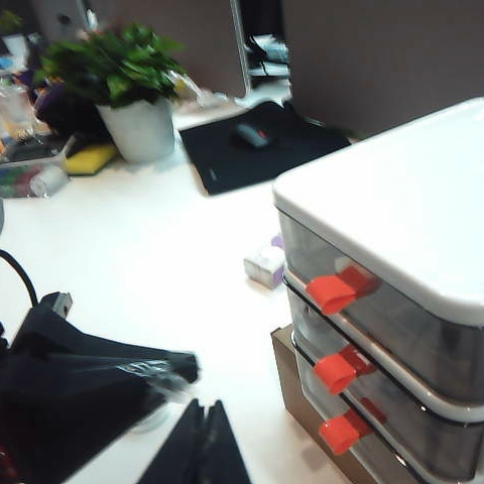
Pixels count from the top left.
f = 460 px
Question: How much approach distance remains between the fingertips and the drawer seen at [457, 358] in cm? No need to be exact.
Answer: 6 centimetres.

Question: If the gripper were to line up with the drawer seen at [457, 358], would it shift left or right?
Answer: Right.

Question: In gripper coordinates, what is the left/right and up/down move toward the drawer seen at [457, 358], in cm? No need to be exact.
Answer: Right by 8 centimetres and down by 4 centimetres.

